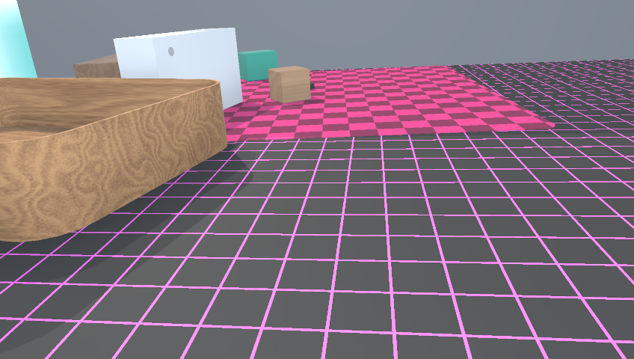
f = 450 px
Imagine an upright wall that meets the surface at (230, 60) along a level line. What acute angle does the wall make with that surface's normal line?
Approx. 90°.
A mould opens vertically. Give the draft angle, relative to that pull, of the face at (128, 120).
Approx. 0°.
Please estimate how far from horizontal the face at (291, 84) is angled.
Approx. 90°.
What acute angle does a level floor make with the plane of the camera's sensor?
Approx. 69°.
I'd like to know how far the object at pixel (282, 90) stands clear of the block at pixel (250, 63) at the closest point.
Approx. 12.6 centimeters.
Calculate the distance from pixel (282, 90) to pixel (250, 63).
Approx. 15.9 centimeters.
